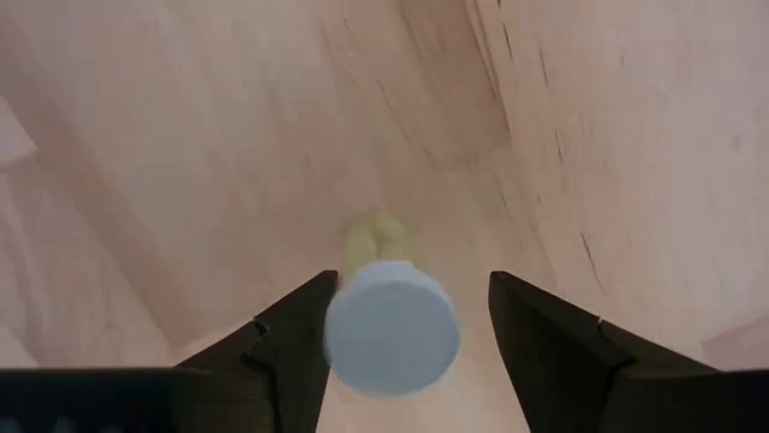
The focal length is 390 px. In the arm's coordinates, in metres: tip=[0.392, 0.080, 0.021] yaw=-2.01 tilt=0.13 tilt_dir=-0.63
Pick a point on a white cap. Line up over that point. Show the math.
White cap: pixel (391, 319)
Going straight down, the gripper lands at: (421, 283)
Error right in the image ≈ -0.009 m
Error up in the image ≈ 0.008 m (measured in the arm's xy plane; from this camera angle, the point appears below the landing spot)
Image right, in the arm's axes = (cos(yaw), sin(yaw)) = (cos(-2.01), sin(-2.01)) = (-0.425, -0.905)
Image up, in the arm's axes = (-sin(yaw), cos(yaw)) = (0.905, -0.425)
Move = error right × image right + error up × image up = -0.009 × (-0.425, -0.905) + 0.008 × (0.905, -0.425) = (0.011, 0.005) m
Goal = tip + move = (0.392, 0.080) + (0.011, 0.005) = (0.403, 0.085) m
Distance to move = √(0.011² + 0.005²) = 0.012 m
Lined up before the move (within 0.02 m)? 0.012 < 0.02, so yes
